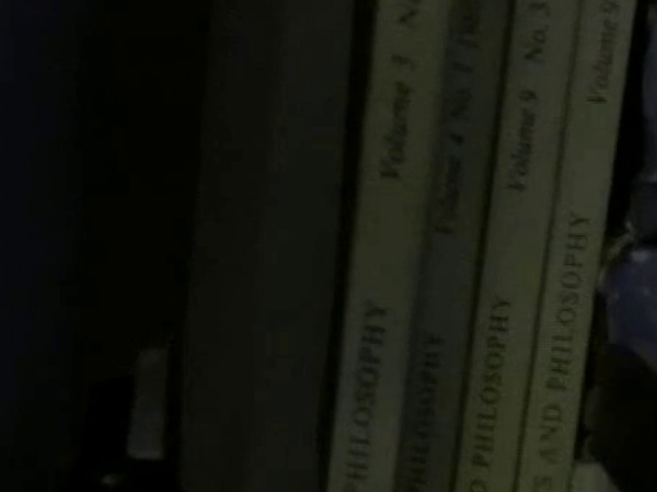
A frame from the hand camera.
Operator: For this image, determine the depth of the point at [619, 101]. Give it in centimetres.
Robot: 16.9
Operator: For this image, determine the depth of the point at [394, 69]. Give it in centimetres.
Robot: 16.9
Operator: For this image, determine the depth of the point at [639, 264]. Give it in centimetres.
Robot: 17.3
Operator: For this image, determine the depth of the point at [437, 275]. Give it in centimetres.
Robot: 17.4
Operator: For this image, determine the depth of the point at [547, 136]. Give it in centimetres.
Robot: 16.8
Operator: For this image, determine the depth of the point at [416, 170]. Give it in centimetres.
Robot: 17.2
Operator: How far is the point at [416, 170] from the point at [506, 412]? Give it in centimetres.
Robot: 4.5
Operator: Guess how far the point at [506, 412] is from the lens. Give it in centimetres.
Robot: 17.6
